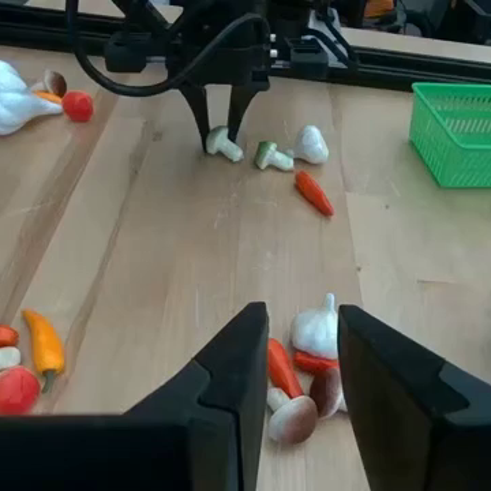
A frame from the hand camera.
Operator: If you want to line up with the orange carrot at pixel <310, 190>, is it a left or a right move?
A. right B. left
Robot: A
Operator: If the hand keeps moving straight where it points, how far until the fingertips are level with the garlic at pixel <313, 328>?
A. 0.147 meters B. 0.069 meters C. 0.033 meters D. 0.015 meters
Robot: A
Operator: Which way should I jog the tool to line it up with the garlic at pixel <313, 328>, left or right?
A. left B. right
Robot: B
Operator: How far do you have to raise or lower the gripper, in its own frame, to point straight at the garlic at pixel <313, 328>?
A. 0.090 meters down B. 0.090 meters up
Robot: A
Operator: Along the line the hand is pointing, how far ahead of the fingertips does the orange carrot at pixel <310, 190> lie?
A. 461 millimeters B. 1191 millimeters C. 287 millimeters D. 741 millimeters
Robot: C
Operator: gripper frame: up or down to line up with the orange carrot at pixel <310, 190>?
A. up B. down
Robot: B
